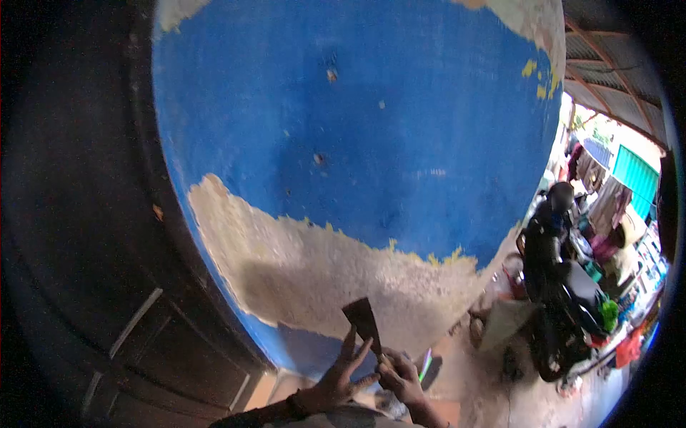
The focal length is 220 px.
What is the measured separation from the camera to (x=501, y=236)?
0.238 m

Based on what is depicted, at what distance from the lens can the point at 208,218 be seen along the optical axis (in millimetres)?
399

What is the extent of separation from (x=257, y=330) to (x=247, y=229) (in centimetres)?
57.3

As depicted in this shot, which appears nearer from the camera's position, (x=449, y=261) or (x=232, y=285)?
(x=449, y=261)

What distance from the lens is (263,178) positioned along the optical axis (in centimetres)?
30.1

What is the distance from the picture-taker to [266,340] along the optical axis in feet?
2.475

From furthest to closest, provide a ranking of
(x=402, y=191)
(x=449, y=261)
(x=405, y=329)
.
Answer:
(x=405, y=329)
(x=449, y=261)
(x=402, y=191)

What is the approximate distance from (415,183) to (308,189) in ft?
0.449

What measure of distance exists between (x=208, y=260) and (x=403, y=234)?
463 mm

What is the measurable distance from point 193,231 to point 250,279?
182 mm

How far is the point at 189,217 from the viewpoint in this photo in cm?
39.9

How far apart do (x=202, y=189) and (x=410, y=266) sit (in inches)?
15.13

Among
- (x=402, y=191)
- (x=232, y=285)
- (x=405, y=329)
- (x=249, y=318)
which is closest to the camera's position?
(x=402, y=191)

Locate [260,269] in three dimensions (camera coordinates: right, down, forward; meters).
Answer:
(-0.170, 0.136, 0.445)

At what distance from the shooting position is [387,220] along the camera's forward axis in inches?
11.11

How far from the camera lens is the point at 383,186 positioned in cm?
25.8

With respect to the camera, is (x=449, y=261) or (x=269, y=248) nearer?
(x=449, y=261)

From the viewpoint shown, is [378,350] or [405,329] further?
[405,329]

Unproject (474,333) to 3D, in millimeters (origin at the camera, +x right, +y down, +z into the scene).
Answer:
(1005, 941, 1193)

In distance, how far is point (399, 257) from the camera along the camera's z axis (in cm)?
31.0

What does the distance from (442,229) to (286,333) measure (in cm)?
60.7

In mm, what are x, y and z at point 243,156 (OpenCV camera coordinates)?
(-134, -72, 289)

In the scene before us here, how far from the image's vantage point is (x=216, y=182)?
0.333 m
